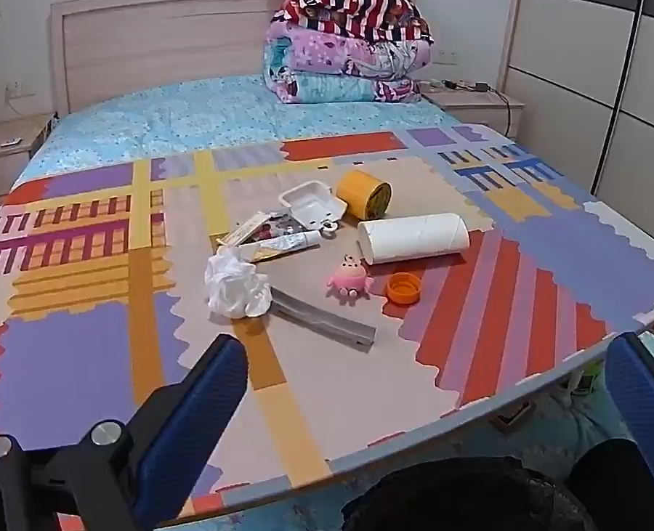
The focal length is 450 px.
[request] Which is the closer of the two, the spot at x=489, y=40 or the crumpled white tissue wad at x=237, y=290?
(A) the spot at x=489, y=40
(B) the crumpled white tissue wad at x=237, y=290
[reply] (B)
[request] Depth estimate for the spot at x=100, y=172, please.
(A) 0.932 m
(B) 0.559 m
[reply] (B)
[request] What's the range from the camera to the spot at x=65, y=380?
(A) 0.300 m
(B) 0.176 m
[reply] (A)
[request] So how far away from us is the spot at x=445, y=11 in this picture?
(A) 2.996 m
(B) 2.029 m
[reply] (B)
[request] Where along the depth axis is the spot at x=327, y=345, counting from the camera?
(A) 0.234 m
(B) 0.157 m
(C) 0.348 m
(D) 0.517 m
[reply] (C)
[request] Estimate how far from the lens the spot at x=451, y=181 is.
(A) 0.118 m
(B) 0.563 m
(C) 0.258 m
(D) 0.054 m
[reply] (B)
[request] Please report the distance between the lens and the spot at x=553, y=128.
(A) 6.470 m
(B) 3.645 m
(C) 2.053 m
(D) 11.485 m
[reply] (C)
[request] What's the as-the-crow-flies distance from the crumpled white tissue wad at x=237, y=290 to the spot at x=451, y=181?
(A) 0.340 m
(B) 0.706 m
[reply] (A)
